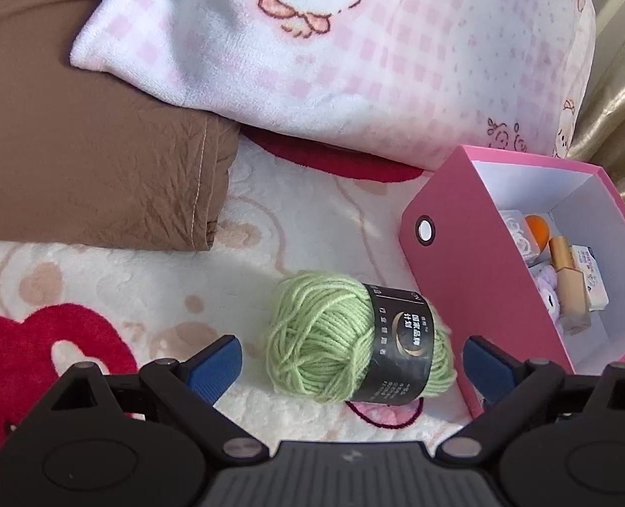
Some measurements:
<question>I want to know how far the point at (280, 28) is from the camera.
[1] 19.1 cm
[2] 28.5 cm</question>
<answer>1</answer>
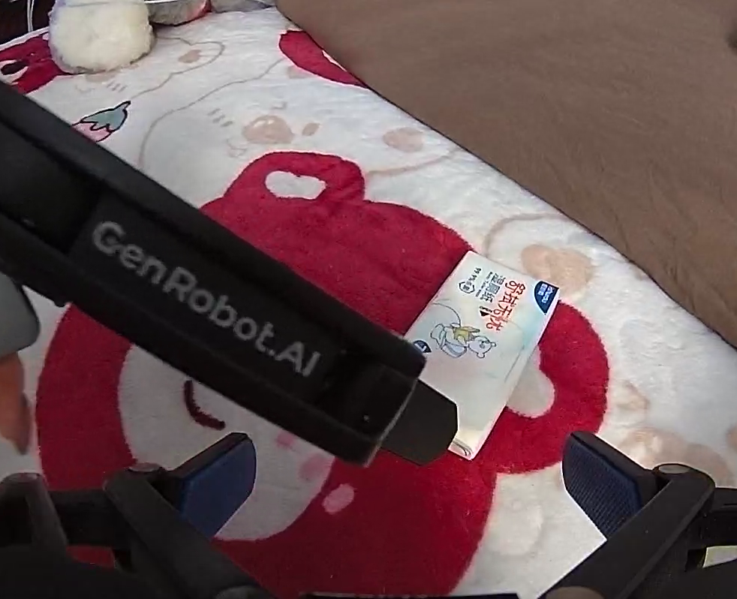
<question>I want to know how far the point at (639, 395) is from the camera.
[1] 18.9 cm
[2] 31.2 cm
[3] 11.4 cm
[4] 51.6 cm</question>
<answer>1</answer>
